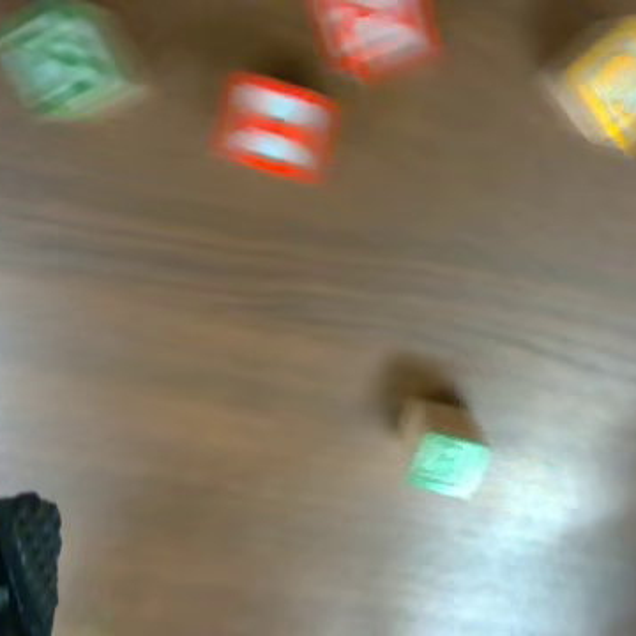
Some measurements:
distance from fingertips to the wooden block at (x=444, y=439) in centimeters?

17.2 centimeters

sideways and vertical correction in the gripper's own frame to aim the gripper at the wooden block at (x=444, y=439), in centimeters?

4.7 centimeters to the right, then 9.1 centimeters down

